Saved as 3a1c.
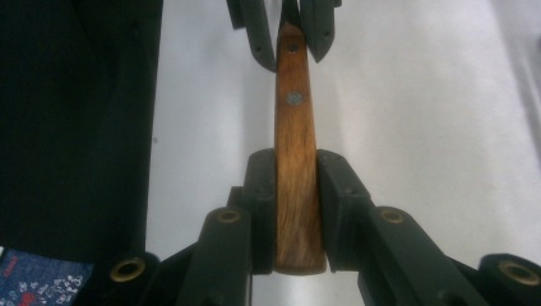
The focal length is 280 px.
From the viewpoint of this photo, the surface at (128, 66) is 19.2 cm away.
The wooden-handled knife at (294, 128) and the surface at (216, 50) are 10.7 cm apart.
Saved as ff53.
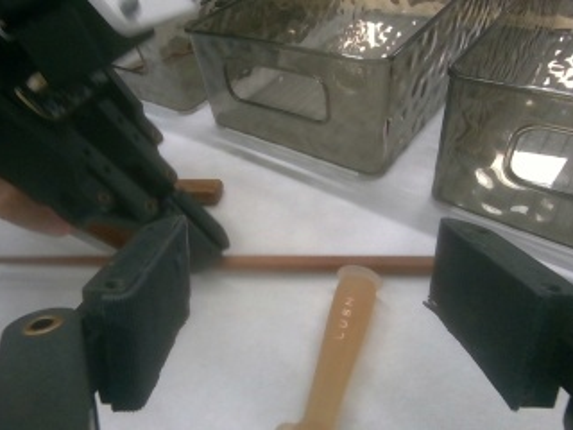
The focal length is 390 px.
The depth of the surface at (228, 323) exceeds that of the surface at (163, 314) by 10.7 cm.
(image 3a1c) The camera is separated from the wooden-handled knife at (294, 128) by 8.5 cm.
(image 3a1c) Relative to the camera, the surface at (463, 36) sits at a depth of 17.5 cm.
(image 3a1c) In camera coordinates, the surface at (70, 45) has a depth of 18.4 cm.
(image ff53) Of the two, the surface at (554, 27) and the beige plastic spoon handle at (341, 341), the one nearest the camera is the beige plastic spoon handle at (341, 341).
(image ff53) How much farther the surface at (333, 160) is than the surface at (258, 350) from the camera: 7.8 cm.
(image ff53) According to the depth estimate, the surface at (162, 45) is 29.3 cm from the camera.
